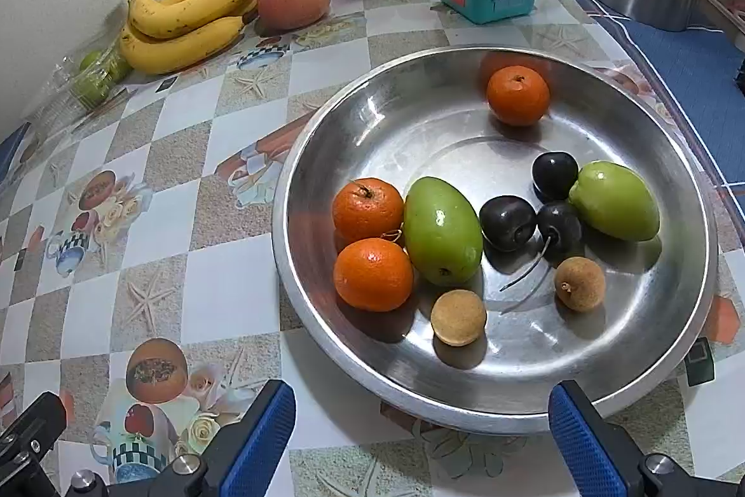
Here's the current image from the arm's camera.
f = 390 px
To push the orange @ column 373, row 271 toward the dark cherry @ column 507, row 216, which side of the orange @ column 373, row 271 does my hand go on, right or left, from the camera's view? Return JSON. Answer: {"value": "left"}
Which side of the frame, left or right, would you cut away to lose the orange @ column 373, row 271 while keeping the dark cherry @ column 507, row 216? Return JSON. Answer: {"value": "left"}
